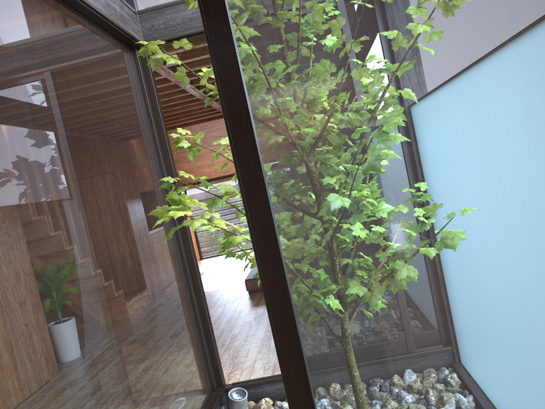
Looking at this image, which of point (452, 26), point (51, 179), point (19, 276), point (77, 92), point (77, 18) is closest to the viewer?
point (452, 26)

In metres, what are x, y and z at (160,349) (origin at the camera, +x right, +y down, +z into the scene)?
(-0.61, 0.72, 2.39)

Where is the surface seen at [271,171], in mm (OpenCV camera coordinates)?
(-17, -71, 931)

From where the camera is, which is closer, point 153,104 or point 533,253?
point 533,253

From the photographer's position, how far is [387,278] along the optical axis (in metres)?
0.93

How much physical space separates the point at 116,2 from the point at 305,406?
8.18ft

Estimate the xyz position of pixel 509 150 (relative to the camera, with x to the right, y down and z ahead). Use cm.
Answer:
(44, -11, 90)

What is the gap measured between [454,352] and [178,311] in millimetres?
2084

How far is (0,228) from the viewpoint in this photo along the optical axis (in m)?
1.40

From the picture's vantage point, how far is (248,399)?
3117 millimetres

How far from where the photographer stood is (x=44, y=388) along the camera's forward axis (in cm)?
145

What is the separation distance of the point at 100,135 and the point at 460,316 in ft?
6.09

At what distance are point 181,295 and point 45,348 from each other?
1.41 m

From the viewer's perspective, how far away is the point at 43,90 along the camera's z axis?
1.81 meters

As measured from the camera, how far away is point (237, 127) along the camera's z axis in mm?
911

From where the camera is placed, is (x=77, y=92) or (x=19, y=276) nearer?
(x=19, y=276)

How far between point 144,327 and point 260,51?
172 centimetres

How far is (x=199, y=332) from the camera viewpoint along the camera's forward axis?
305 cm

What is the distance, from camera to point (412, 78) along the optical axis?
90 cm

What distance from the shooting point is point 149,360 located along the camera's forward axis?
7.34ft

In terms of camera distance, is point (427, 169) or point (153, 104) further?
point (153, 104)

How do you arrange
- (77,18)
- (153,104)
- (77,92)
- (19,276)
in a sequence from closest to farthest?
1. (19,276)
2. (77,92)
3. (77,18)
4. (153,104)

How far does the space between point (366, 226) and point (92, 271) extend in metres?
1.35
